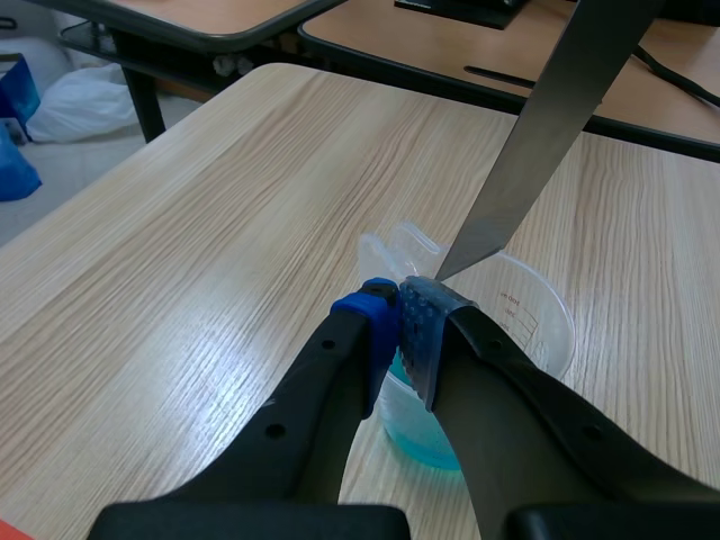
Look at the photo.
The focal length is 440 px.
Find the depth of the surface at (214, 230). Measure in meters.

about 0.356 meters

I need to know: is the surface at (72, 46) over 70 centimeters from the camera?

yes

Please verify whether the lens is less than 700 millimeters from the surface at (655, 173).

yes

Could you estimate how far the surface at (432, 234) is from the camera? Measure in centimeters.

about 36.6 centimeters

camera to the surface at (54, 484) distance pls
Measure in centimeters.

about 22.4 centimeters

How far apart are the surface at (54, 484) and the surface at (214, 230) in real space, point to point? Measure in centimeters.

about 19.9 centimeters

